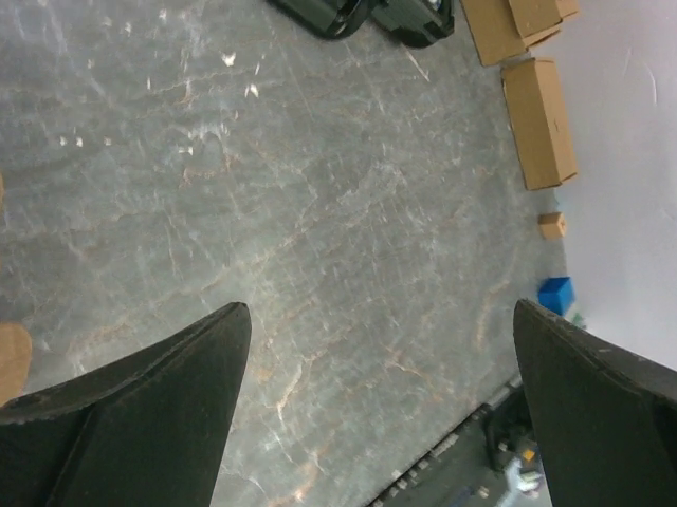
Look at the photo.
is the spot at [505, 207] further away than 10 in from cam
Yes
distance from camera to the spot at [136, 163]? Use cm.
27.2 cm
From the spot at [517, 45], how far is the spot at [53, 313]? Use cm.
56.7 cm
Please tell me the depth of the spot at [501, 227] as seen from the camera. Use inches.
23.1 in
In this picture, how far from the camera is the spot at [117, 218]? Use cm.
26.1 cm
